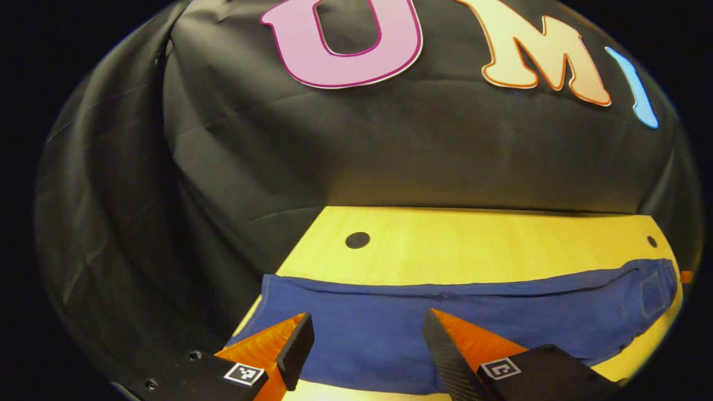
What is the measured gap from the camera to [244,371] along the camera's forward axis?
0.167 ft

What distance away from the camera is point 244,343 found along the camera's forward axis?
0.077 meters

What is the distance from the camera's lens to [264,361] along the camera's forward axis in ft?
0.212

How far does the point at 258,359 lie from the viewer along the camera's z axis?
0.213ft

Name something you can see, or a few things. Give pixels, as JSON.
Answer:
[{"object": "wooden table", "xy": [478, 244]}, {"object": "jeans", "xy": [478, 318]}, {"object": "back pocket", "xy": [651, 294]}]
